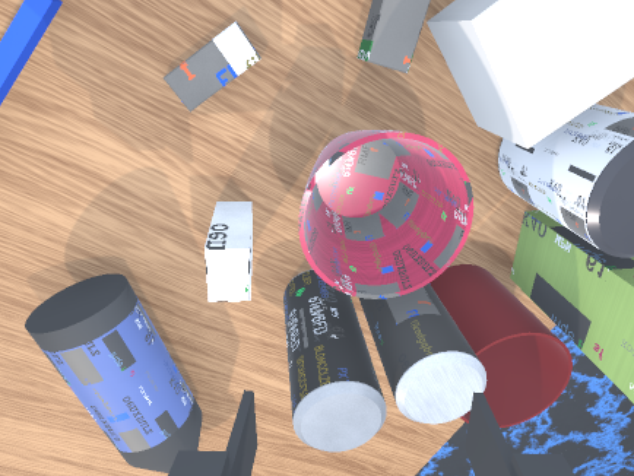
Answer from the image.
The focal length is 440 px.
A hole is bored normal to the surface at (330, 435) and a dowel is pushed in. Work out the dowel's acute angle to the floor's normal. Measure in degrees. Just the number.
0
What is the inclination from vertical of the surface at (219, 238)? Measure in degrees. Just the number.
0
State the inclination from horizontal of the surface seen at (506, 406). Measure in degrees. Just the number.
88
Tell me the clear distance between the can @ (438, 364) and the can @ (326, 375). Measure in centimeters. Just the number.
0.6
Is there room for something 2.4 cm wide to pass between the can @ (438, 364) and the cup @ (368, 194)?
No.
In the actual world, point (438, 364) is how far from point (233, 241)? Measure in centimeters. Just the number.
13.3
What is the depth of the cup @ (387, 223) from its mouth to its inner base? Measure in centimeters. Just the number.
8.3
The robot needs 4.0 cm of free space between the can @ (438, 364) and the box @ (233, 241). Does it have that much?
Yes.
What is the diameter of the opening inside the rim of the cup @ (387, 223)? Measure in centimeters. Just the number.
9.2
